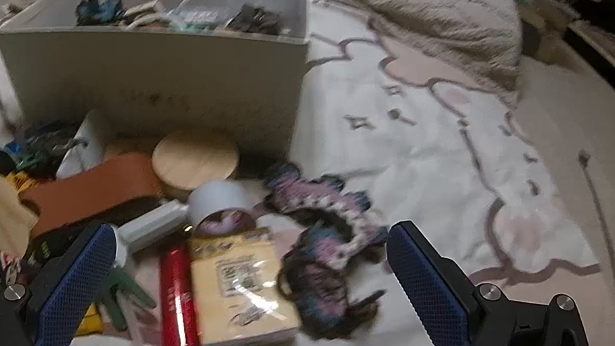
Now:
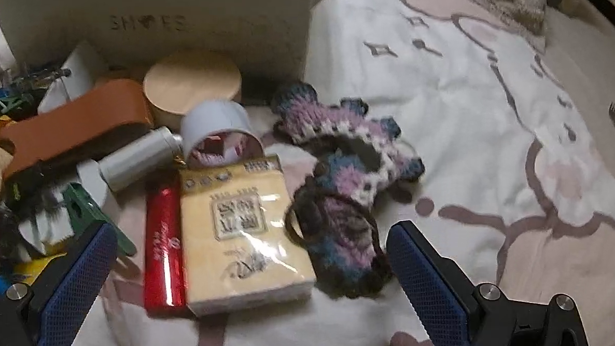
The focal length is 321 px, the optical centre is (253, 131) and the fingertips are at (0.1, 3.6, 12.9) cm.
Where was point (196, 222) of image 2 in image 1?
[204, 282]
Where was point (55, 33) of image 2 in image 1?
[65, 97]
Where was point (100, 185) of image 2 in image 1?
[121, 249]
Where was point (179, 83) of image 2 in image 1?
[184, 159]
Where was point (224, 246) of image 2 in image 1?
[229, 301]
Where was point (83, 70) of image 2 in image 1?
[94, 135]
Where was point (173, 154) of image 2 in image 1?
[182, 224]
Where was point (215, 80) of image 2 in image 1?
[216, 158]
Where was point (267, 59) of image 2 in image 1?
[260, 137]
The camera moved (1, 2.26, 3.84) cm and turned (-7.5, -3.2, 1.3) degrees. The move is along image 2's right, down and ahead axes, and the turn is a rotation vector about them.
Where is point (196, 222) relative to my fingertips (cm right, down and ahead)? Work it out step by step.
Same point in image 1: (204, 282)
Lens distortion: noticeable, but triangulation still works here
Without the rotation = (204, 282) rotated by (7.5, 3.2, -1.3) degrees = (227, 233)
Shift in x = 227 - 196 = 31 px
Pixels from centre = 227 - 253 = -26 px
Depth = (focal length × move right - pixels from centre × move ahead) / shift = (321 × 1 - (-26) × 3.84) / 31 = (321 - (-99.84)) / 31 = 420.84 / 31 = 13.6 cm
Right of the camera ≈ -2.5 cm
Down from the camera ≈ 4.0 cm
Offset = (right, down, depth) - fingertips = (-2.5, 4.0, 13.6) - (0.1, 3.6, 12.9) = (-2.6, 0.4, 0.7) cm
Between the fingers? maybe
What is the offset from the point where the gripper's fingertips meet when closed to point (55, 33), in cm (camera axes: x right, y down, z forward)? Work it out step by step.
Same point in image 1: (65, 97)
Lens distortion: too large to triangulate
Depth ≈ 23.6 cm
Right of the camera ≈ -17.6 cm
Down from the camera ≈ -8.7 cm
Offset = (right, down, depth) - fingertips = (-17.6, -8.7, 23.6) - (0.1, 3.6, 12.9) = (-17.7, -12.3, 10.7) cm
Between the fingers? no
